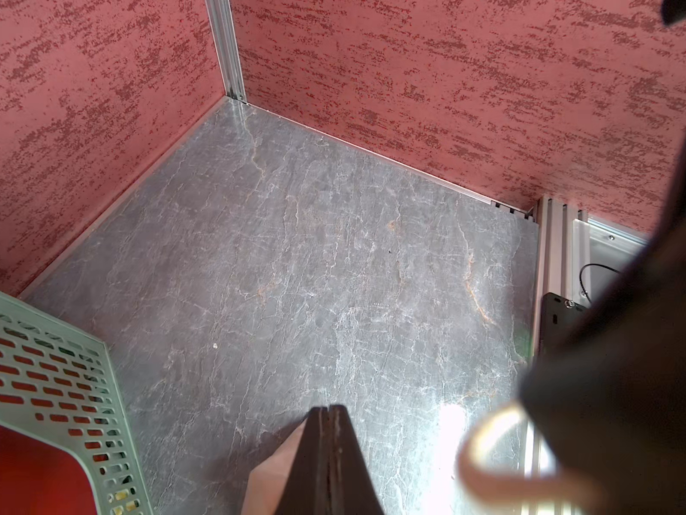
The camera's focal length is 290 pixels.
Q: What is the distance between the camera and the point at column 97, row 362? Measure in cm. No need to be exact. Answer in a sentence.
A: The z-distance from the camera to the point at column 97, row 362 is 35 centimetres.
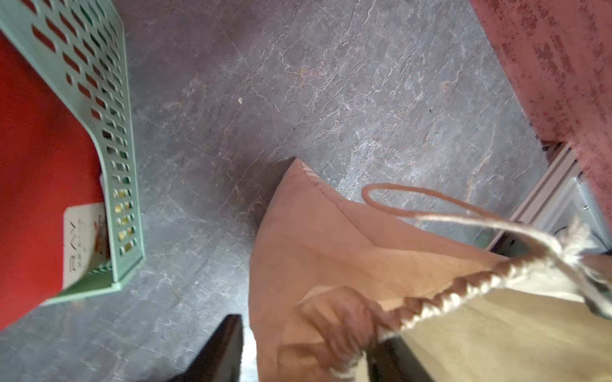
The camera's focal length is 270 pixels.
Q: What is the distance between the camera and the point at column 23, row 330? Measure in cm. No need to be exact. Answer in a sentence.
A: The z-distance from the camera to the point at column 23, row 330 is 27 centimetres.
